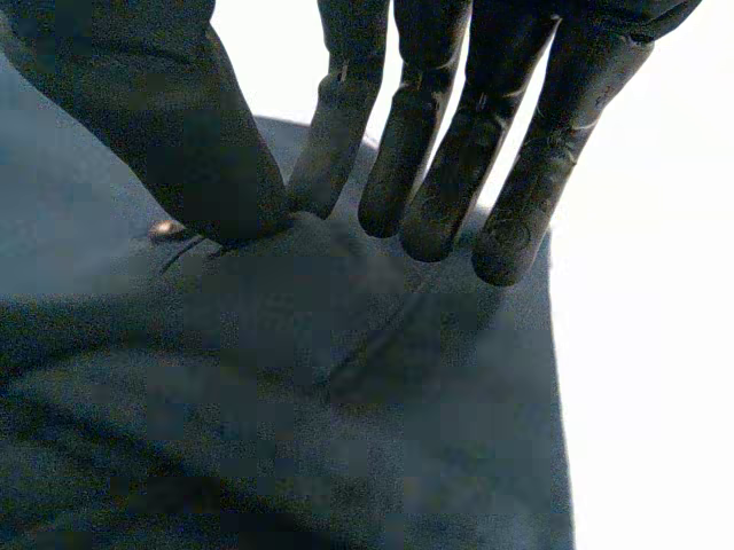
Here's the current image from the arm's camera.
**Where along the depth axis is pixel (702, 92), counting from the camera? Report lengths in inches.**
16.3 in

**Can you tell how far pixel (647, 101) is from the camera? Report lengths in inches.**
17.1 in

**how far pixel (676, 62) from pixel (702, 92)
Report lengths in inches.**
1.5 in

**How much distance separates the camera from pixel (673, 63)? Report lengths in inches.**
16.6 in

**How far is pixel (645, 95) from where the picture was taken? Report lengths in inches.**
17.2 in

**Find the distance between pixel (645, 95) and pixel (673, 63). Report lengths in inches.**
1.3 in

